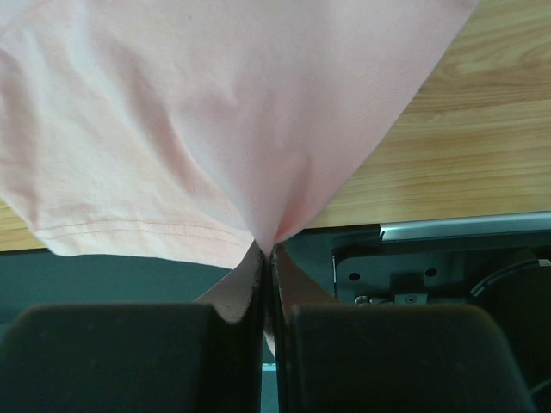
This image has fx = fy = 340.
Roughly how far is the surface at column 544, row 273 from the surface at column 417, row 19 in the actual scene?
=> 12.7 cm
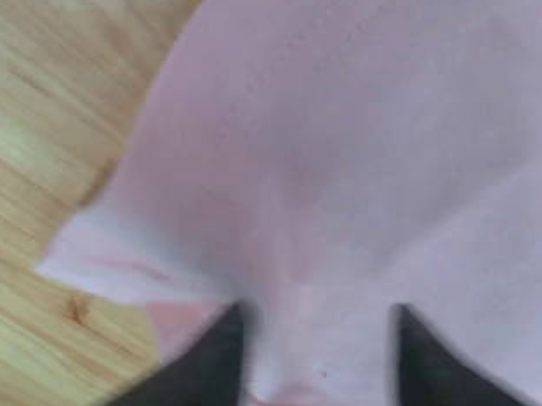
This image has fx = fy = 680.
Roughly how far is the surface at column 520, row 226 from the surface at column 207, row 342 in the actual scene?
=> 7.9 cm
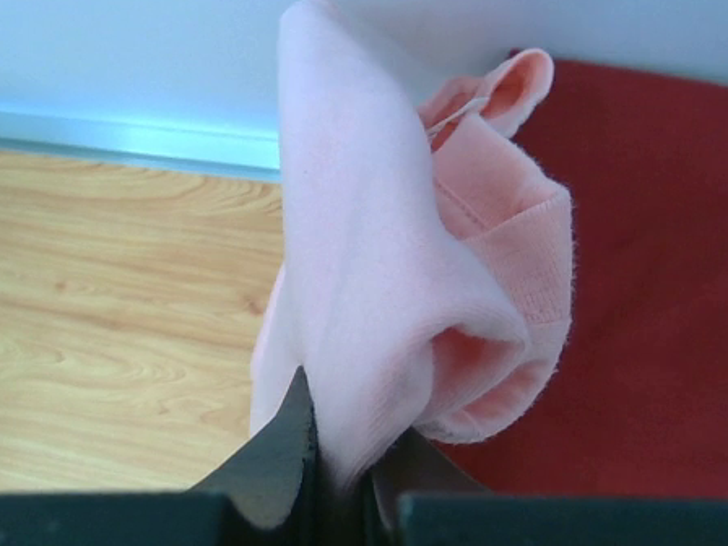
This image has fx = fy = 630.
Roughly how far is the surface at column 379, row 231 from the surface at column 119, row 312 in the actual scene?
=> 37.8 cm
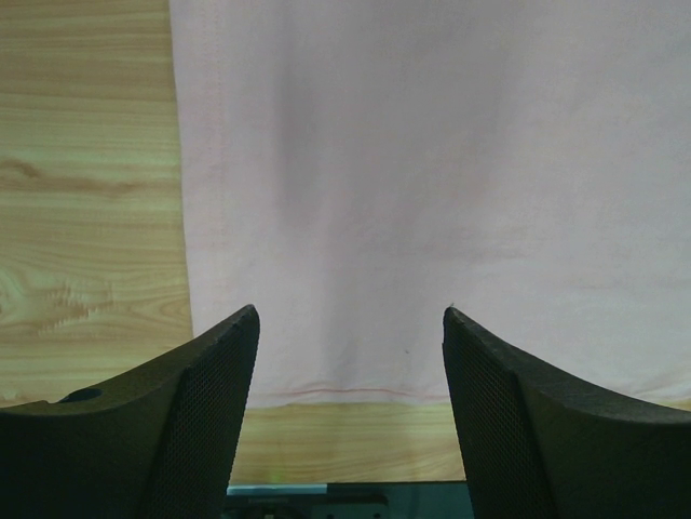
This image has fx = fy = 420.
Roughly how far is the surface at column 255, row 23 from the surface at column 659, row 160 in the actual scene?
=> 25.6 cm
